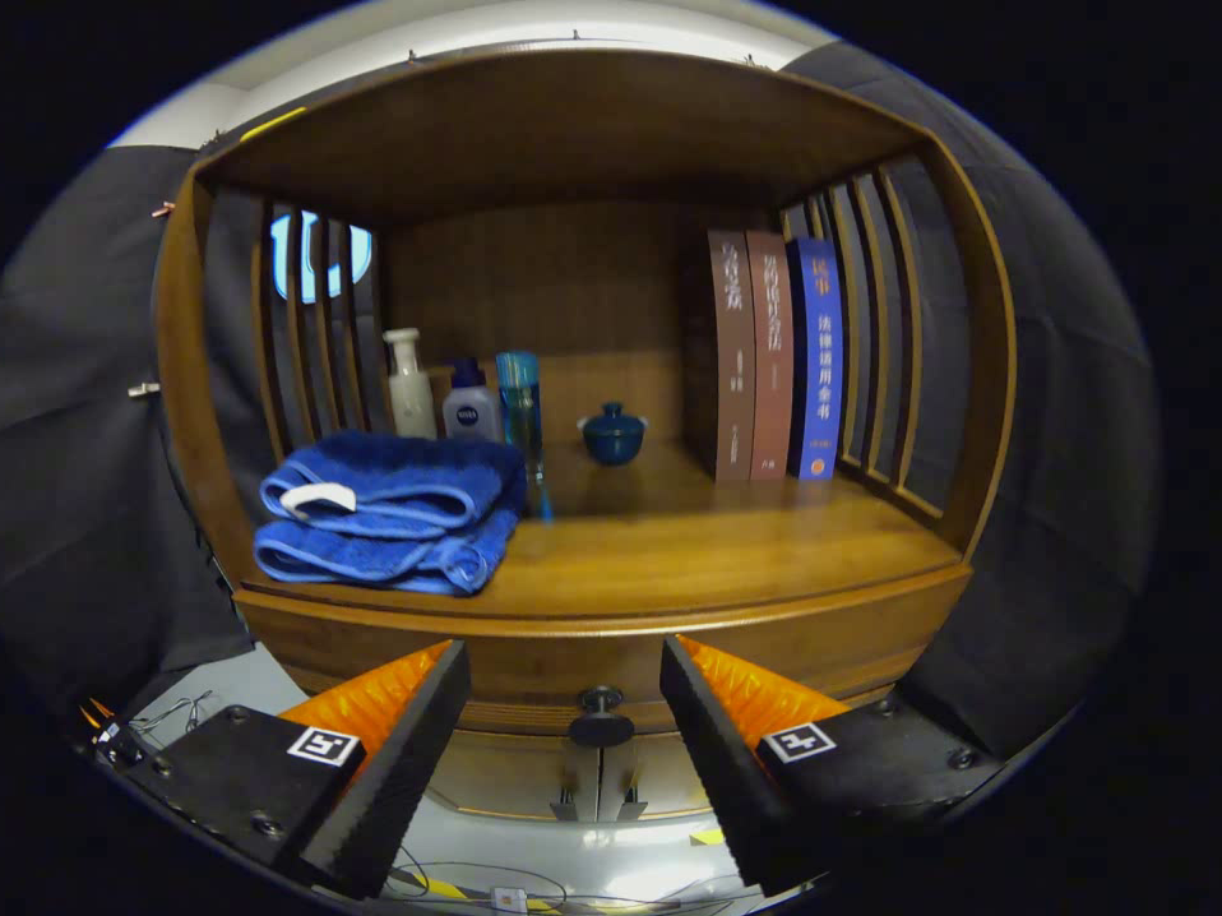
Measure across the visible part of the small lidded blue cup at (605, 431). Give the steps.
Actual span ≈ 7.0 cm
Edges: (584, 418), (638, 453)
Span in the image = √((638 − 584)² + (453 − 418)²) = 64 px
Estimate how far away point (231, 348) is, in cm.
79.0
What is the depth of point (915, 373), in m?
0.24
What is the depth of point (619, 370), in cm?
51.0
